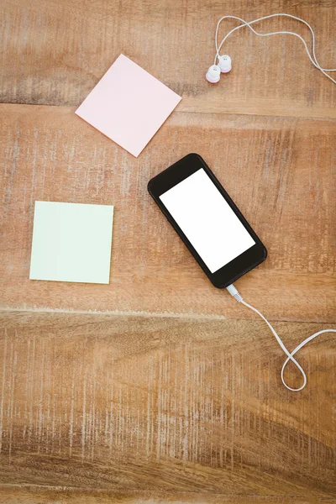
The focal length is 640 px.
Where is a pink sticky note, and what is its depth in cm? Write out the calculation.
Position in the image: (128, 105)
Edges: (77, 108), (179, 101)
Size in pixels = √((179 − 77)² + (108 − 101)²) = 102 px
Actual size ≈ 10.0 cm
Distance = focal length × actual size / size in pixels = 640 × 10.0 / 102 = 62.7 cm
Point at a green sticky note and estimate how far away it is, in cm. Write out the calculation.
Position in the image: (71, 242)
Edges: (32, 251), (111, 233)
Size in pixels = √((111 − 32)² + (251 − 233)²) = 81 px
Actual size ≈ 7.8 cm
Distance = focal length × actual size / size in pixels = 640 × 7.8 / 81 = 61.6 cm
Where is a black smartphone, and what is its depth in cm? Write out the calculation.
Position in the image: (207, 221)
Edges: (170, 167), (244, 273)
Size in pixels = √((244 − 170)² + (273 − 167)²) = 129 px
Actual size ≈ 12.4 cm
Distance = focal length × actual size / size in pixels = 640 × 12.4 / 129 = 61.5 cm
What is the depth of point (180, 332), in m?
0.615
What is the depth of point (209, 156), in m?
0.626
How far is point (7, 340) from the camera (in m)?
0.613
